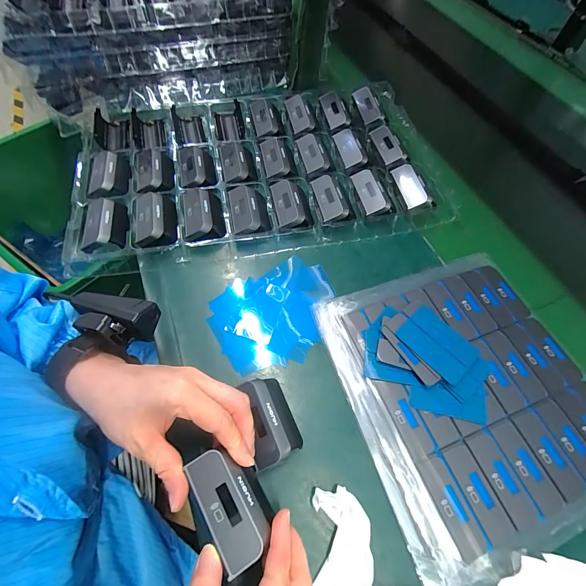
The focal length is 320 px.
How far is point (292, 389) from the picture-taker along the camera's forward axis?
1.048ft

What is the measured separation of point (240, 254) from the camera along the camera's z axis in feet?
1.31

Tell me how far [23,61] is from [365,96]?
53.0 cm

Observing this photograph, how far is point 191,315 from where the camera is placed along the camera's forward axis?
35.7 centimetres

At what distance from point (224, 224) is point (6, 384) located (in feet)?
0.87

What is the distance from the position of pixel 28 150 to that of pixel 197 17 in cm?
57.6

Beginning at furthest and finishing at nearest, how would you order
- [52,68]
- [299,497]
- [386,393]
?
[52,68], [386,393], [299,497]

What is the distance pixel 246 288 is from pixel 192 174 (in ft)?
0.61

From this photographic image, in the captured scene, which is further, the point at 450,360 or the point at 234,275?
the point at 234,275

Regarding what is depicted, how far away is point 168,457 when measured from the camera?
0.736 ft

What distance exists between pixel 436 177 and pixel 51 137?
869 millimetres

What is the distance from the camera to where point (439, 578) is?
24.5cm

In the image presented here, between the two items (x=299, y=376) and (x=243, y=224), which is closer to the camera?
(x=299, y=376)

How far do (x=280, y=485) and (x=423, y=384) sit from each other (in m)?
0.16

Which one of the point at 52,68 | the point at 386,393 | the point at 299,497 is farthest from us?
the point at 52,68

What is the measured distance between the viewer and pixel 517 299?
0.37 meters

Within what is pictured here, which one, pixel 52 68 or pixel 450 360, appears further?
pixel 52 68

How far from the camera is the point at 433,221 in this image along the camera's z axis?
0.44 meters

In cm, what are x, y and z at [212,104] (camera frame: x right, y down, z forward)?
(-13.4, -31.2, 52.5)

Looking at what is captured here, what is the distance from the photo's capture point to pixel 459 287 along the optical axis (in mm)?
368

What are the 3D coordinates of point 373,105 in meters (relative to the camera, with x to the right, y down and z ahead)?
(0.133, -0.310, 0.525)

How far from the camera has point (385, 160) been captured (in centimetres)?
47.3

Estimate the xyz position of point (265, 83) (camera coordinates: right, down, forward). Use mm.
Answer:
(-53, -404, 613)
